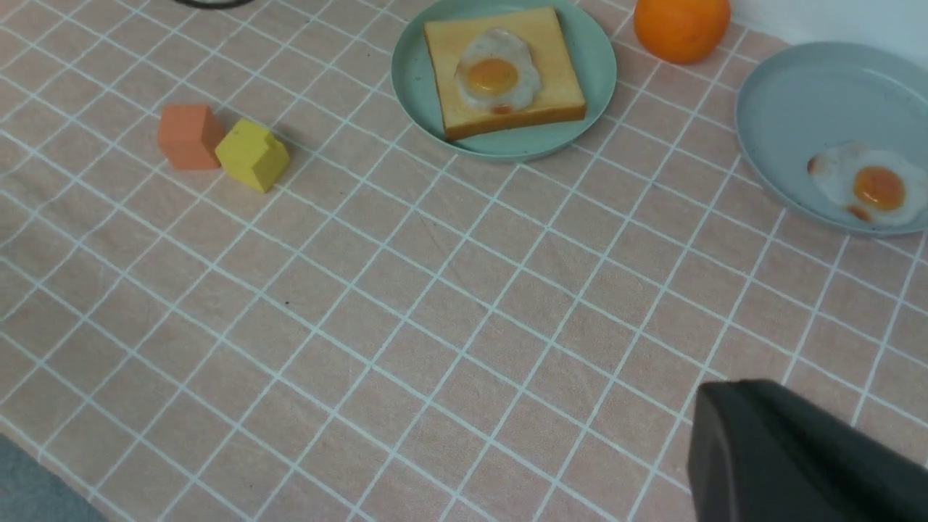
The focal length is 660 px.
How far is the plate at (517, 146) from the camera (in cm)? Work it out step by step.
Physical size ≈ 18.7 cm
Edge pixels: (392, 81), (615, 81)
Size in pixels = 615 − 392 = 223 px
Depth = focal length × physical size ÷ size in pixels = 660 × 18.7 ÷ 223 = 55.3 cm
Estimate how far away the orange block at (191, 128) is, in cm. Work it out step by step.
Physical size ≈ 5.0 cm
Edge pixels: (191, 104), (191, 170)
Size in pixels = 170 − 104 = 66 px
Depth = focal length × physical size ÷ size in pixels = 660 × 5.0 ÷ 66 = 50.0 cm
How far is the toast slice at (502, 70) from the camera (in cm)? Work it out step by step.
Physical size ≈ 11.2 cm
Edge pixels: (435, 82), (570, 60)
Size in pixels = √((570 − 435)² + (82 − 60)²) = 137 px
Depth = focal length × physical size ÷ size in pixels = 660 × 11.2 ÷ 137 = 54.0 cm
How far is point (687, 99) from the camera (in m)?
0.557
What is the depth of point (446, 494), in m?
0.413
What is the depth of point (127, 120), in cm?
55.3
